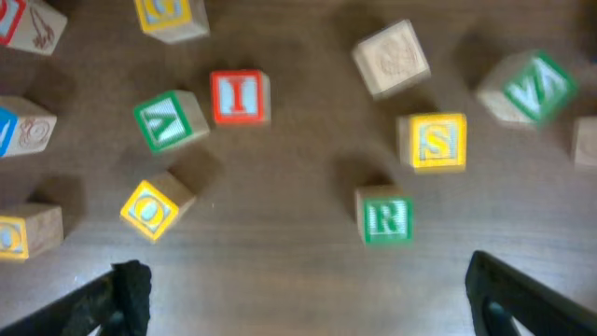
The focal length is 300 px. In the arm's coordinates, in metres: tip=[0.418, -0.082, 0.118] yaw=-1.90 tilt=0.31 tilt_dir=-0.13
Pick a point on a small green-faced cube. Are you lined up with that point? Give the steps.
Small green-faced cube: at (527, 89)
Going straight down, the gripper lands at: (308, 188)
Gap right in the image ≈ 0.125 m
Gap up in the image ≈ 0.068 m
Image right, in the arm's axes = (cos(yaw), sin(yaw)) = (cos(-1.90), sin(-1.90)) = (-0.323, -0.946)
Image up, in the arm's axes = (-sin(yaw), cos(yaw)) = (0.946, -0.323)
Move = gap right × image right + gap up × image up = 0.125 × (-0.323, -0.946) + 0.068 × (0.946, -0.323) = (0.024, -0.140) m
Target = tip + move = (0.418, -0.082) + (0.024, -0.140) = (0.442, -0.222) m
Distance to move = √(0.024² + (-0.140)²) = 0.142 m
Lined up (within 0.02 m)? 0.142 ≥ 0.02, so no
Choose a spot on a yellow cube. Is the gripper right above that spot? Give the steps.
Yellow cube: at (432, 132)
Going straight down, the gripper lands at: (308, 188)
Gap right in the image ≈ 0.073 m
Gap up in the image ≈ 0.043 m
Image right, in the arm's axes = (cos(yaw), sin(yaw)) = (cos(-1.90), sin(-1.90)) = (-0.323, -0.946)
Image up, in the arm's axes = (-sin(yaw), cos(yaw)) = (0.946, -0.323)
Move = gap right × image right + gap up × image up = 0.073 × (-0.323, -0.946) + 0.043 × (0.946, -0.323) = (0.017, -0.083) m
Target = tip + move = (0.418, -0.082) + (0.017, -0.083) = (0.435, -0.165) m
Distance to move = √(0.017² + (-0.083)²) = 0.085 m
Lined up (within 0.02 m)? 0.085 ≥ 0.02, so no
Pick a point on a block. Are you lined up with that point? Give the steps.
Block: at (171, 118)
Going straight down, the gripper lands at: (308, 188)
Gap right in the image ≈ -0.084 m
Gap up in the image ≈ 0.048 m
Image right, in the arm's axes = (cos(yaw), sin(yaw)) = (cos(-1.90), sin(-1.90)) = (-0.323, -0.946)
Image up, in the arm's axes = (-sin(yaw), cos(yaw)) = (0.946, -0.323)
Move = gap right × image right + gap up × image up = -0.084 × (-0.323, -0.946) + 0.048 × (0.946, -0.323) = (0.073, 0.064) m
Target = tip + move = (0.418, -0.082) + (0.073, 0.064) = (0.491, -0.018) m
Distance to move = √(0.073² + 0.064²) = 0.097 m
Lined up (within 0.02 m)? 0.097 ≥ 0.02, so no
